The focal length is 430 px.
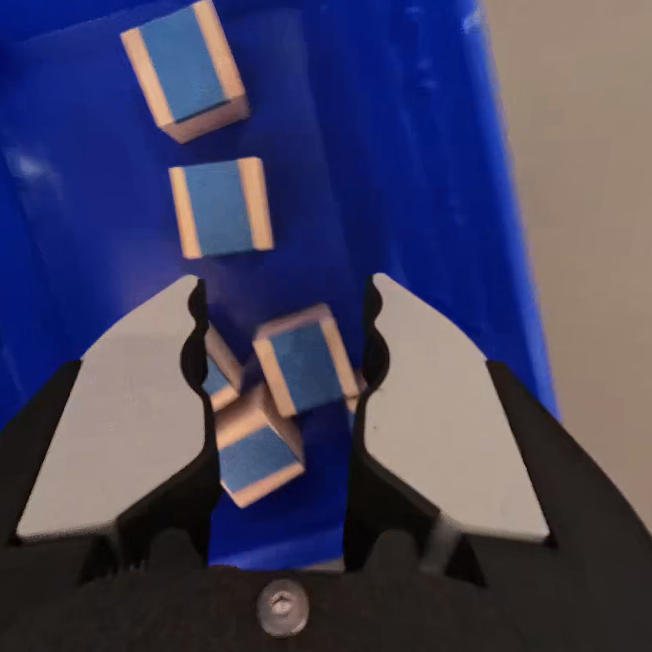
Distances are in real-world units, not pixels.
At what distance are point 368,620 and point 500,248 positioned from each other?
0.380ft

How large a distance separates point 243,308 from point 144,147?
98mm

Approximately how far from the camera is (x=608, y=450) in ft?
0.890

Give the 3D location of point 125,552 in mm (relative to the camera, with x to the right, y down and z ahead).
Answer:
(-30, 34, 62)

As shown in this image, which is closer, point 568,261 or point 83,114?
point 83,114

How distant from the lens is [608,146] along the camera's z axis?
23.3cm

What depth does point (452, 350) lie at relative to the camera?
0.097 meters

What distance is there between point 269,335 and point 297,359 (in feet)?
0.056

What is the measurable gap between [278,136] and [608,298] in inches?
7.89

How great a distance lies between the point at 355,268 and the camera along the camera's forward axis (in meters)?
0.232

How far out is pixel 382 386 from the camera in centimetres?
8.6

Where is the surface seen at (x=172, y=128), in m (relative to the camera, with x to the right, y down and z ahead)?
(-0.069, -0.088, 0.181)

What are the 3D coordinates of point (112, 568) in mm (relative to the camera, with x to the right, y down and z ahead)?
(-32, 36, 62)

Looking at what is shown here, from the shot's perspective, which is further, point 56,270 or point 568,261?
point 568,261

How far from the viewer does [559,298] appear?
0.248m

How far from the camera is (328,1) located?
7.98 inches

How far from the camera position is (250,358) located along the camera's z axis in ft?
0.782

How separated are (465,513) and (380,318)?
50mm

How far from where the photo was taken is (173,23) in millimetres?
164

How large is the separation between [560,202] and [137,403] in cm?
23.8
